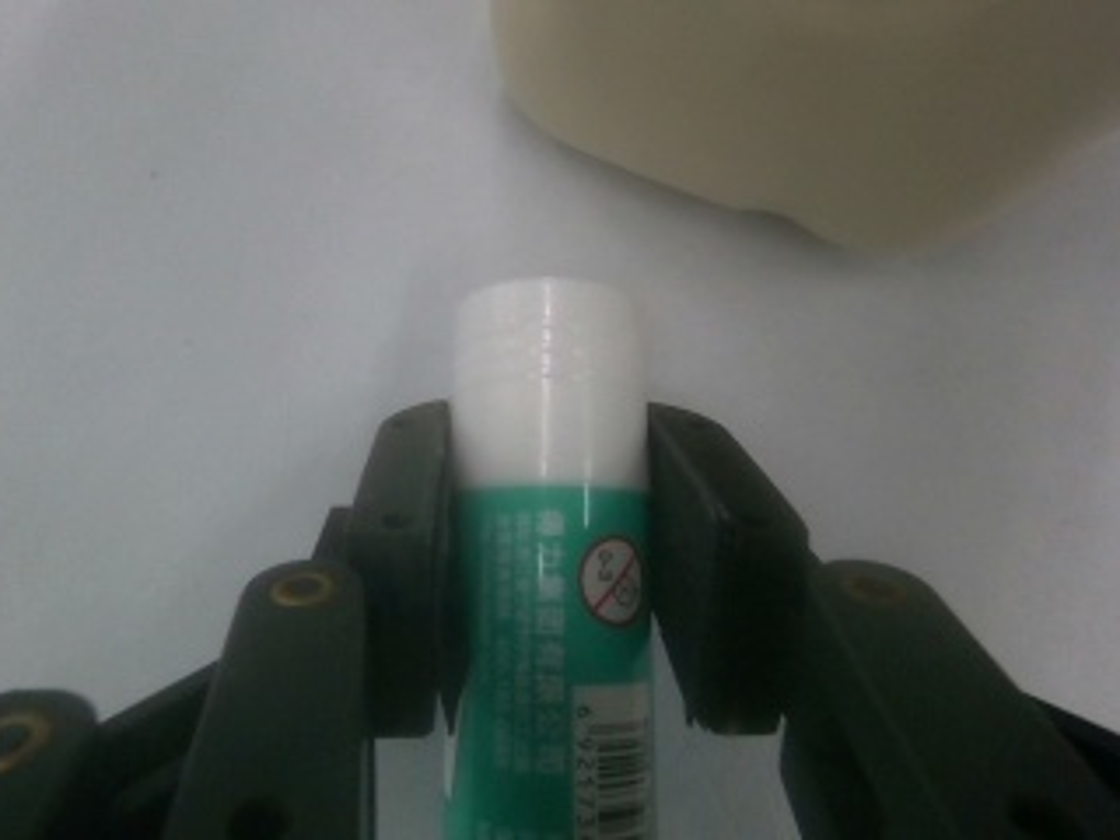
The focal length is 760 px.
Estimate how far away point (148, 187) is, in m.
0.124
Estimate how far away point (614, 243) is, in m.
0.121
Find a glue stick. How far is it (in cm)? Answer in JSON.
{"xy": [551, 740], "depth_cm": 7.0}
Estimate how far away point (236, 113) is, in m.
0.127
